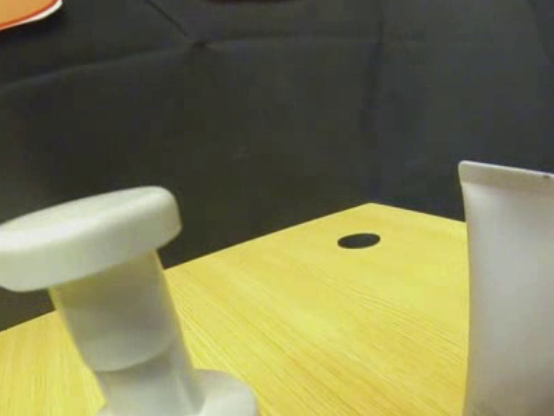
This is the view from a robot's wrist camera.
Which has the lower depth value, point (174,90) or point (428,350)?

Point (428,350).

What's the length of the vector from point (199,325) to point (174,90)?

About 34.4 centimetres.

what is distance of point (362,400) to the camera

The depth is 27.1 centimetres.

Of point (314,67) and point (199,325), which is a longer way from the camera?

Point (314,67) is further away.

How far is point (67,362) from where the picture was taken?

Somewhere near 38.9 centimetres.

